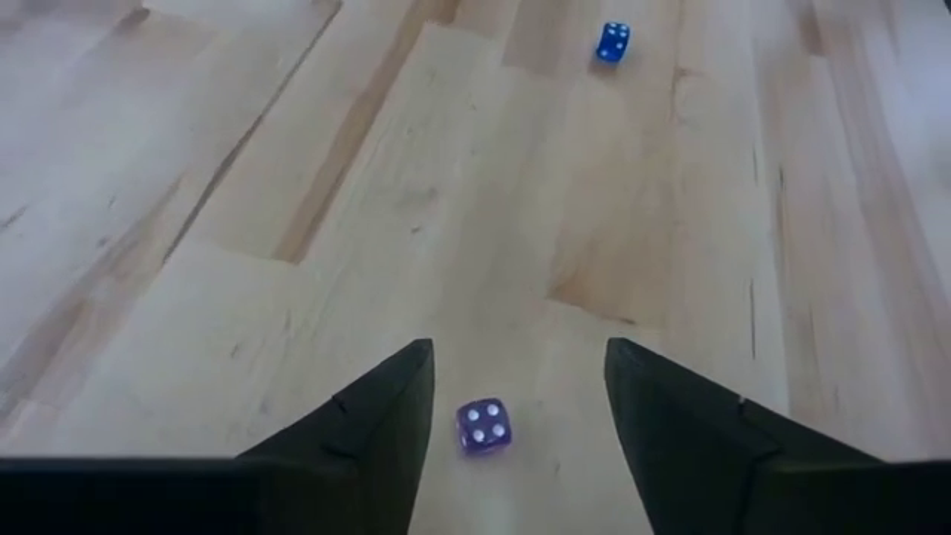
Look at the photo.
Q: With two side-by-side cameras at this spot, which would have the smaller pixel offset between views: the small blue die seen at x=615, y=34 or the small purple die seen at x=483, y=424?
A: The small blue die.
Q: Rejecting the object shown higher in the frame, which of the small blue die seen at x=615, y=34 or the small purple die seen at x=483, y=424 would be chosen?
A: The small purple die.
